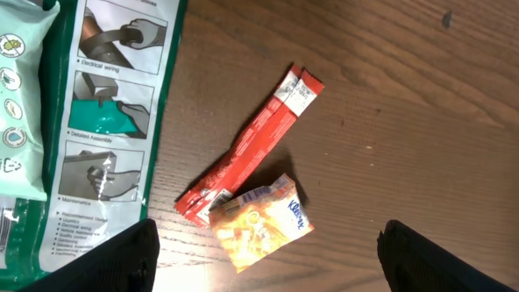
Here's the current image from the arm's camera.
Query: If this picture were projected onto a translucent screen, which side would the pale green pack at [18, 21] be on for someone watching from behind it: left or right?
Result: Right
Query: Would someone who claims the pale green pack lies right of the image centre be mistaken?
Result: Yes
